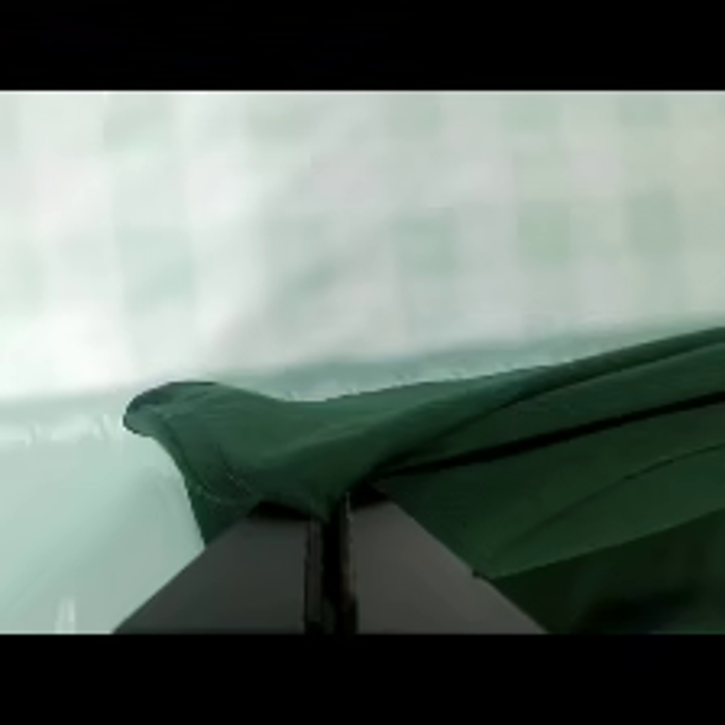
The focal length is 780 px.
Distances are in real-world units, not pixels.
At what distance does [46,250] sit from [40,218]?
1.7 cm

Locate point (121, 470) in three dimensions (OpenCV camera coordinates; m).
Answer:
(-0.113, 0.050, 0.404)

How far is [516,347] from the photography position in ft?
1.452

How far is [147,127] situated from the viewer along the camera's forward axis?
1.329 ft

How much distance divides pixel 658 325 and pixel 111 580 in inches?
13.27

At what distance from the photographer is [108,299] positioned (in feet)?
1.322

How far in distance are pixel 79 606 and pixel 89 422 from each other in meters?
0.096

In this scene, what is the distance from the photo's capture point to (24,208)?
0.394 meters

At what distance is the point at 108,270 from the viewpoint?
1.321ft

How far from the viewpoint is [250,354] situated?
420 mm

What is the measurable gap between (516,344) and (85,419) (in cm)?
23.8

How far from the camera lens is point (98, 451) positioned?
402mm

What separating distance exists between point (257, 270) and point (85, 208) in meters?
0.093

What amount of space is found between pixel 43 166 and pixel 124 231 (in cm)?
5.1

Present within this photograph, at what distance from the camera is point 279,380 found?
1.381 ft

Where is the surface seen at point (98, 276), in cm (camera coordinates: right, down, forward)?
(-12.4, -5.1, 40.2)

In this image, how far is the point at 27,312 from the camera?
1.282 ft

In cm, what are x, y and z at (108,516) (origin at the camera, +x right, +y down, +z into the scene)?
(-11.9, 7.3, 40.3)
